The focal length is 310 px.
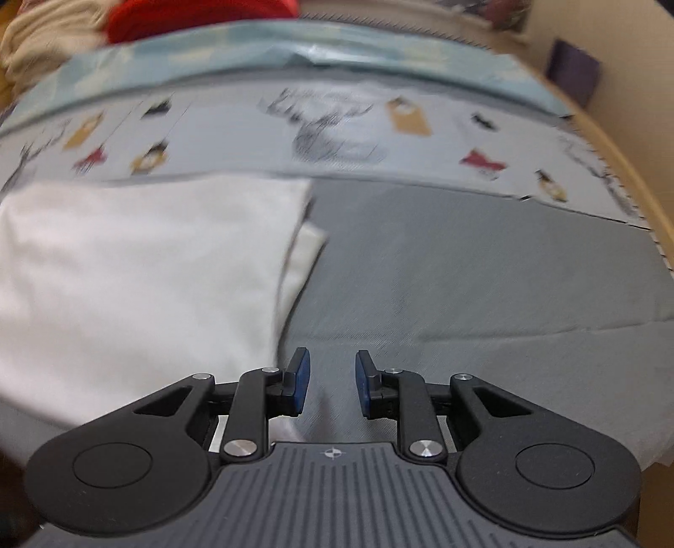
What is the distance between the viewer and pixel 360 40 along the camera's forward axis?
2.120 feet

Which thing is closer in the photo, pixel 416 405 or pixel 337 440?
pixel 416 405

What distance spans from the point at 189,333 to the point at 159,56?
800mm

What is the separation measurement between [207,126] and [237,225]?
0.24 meters

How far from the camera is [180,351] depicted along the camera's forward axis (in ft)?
0.72

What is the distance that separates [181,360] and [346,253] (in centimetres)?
16.8

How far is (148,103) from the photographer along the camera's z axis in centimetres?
47.7

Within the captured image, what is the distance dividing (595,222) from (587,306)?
19.2 cm

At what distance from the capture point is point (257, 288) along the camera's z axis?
257 millimetres

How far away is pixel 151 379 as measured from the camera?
20.4 centimetres

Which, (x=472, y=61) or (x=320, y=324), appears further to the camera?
(x=472, y=61)

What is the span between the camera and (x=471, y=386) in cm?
8.3

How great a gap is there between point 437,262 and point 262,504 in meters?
0.27

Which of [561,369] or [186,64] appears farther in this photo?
[186,64]

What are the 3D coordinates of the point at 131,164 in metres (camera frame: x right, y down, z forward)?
(-0.288, -0.169, 0.357)

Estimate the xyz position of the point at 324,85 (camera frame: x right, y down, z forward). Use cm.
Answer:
(-1.9, -37.3, 51.3)

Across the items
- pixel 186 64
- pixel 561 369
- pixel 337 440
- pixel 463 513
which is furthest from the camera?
pixel 186 64

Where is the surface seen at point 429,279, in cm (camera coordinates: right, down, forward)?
(8.5, -0.4, 27.6)

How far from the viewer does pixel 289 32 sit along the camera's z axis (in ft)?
2.01

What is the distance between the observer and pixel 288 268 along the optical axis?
271mm

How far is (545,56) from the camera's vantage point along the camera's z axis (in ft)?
2.80

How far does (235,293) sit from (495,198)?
0.32 m

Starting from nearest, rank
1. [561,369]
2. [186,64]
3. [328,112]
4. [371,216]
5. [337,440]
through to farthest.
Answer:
[337,440] → [561,369] → [371,216] → [328,112] → [186,64]
